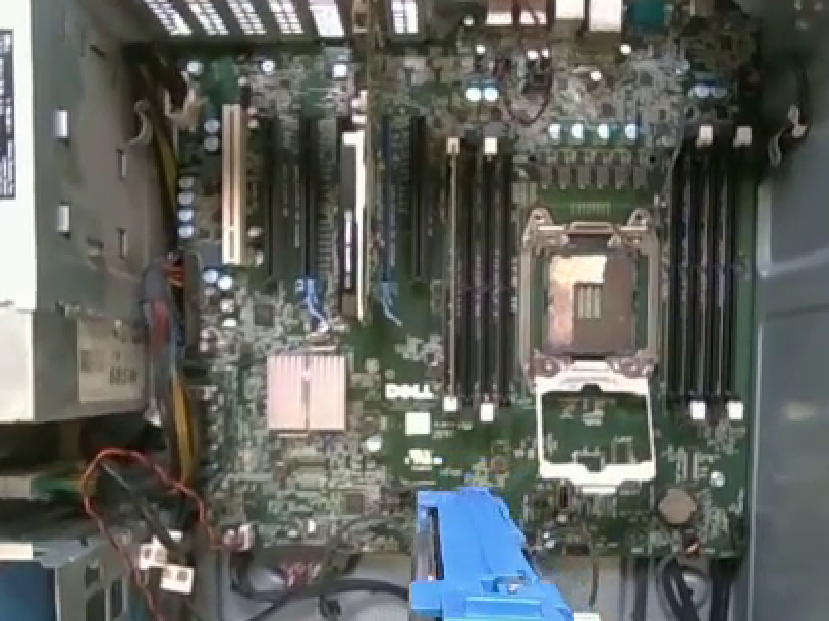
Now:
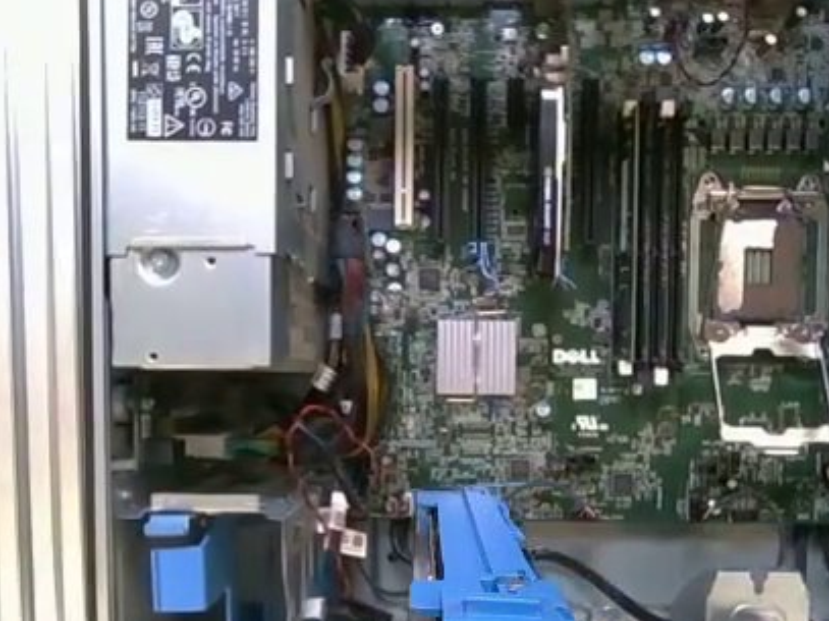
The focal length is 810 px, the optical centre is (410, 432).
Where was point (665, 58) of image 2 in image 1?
[492, 94]
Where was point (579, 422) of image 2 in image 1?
[413, 456]
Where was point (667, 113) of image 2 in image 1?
[490, 150]
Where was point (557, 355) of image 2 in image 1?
[390, 390]
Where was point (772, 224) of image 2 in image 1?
[603, 260]
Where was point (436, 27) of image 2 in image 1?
[267, 64]
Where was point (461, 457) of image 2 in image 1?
[297, 490]
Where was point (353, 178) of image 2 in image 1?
[184, 215]
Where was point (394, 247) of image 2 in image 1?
[226, 284]
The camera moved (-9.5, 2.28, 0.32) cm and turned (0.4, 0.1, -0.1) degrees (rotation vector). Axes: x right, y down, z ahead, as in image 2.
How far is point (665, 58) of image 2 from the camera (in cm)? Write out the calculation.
In image 1: (492, 94)
Lens distortion: small
With the camera's turn undone = (492, 94) rotated by (-0.4, -0.1, 0.1) degrees = (491, 101)
Parallax in x = 491 - 665 = -174 px
Pixels from centre = 491 - 410 = 81 px
Depth = (focal length · move right - pixels from centre · move ahead) / parallax = (810 · (-9.5) - 81 · 0.32) / (-174) = (-7695 - 25.92) / (-174) = -7720.92 / (-174) = 44.4 cm
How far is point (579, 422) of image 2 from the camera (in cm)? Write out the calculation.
In image 1: (413, 456)
Lens distortion: small
With the camera's turn undone = (413, 456) rotated by (-0.4, -0.1, 0.1) degrees = (412, 462)
Parallax in x = 412 - 579 = -167 px
Pixels from centre = 412 - 410 = 2 px
Depth = (focal length · move right - pixels from centre · move ahead) / parallax = (810 · (-9.5) - 2 · 0.32) / (-167) = (-7695 - 0.64) / (-167) = -7695.64 / (-167) = 46.1 cm
